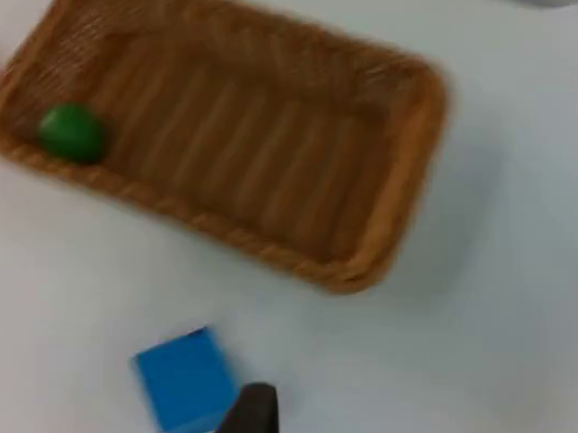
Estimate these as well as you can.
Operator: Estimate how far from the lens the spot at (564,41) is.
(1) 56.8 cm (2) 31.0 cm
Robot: 1
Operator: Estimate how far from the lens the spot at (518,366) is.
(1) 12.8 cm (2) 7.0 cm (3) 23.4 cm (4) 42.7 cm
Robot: 4
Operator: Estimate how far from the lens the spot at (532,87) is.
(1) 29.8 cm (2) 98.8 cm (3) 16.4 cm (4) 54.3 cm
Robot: 4
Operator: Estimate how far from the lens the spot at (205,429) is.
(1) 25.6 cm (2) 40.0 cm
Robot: 2
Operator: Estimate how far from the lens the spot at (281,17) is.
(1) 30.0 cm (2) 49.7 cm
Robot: 2
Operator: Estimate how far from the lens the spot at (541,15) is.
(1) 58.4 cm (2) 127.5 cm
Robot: 1
